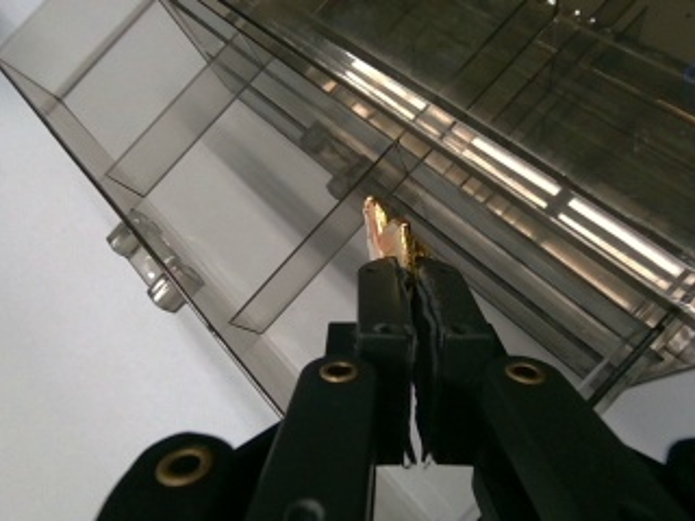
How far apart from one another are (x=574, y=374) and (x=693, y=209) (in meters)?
0.076

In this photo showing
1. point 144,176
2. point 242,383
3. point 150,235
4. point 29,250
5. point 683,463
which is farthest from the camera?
point 29,250

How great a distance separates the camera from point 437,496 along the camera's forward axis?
0.560ft

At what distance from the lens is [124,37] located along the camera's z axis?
0.659ft

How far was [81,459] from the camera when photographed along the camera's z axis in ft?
0.728

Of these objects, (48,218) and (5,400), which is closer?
(5,400)

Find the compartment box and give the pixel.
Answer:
(504, 142)

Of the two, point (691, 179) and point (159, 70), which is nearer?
point (691, 179)

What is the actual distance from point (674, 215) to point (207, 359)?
201 mm

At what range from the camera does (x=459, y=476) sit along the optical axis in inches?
6.72

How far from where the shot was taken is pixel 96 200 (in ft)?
0.897

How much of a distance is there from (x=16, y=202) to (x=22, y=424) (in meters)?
0.137

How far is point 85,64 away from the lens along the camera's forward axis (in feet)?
0.638

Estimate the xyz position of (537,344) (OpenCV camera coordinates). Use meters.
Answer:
(0.072, 0.032, 0.177)

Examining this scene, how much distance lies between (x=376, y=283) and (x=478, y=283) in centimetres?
9.9

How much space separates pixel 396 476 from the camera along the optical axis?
177 mm

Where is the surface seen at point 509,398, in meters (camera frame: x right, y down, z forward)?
(0.022, 0.019, 0.064)

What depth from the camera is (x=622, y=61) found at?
0.641 feet
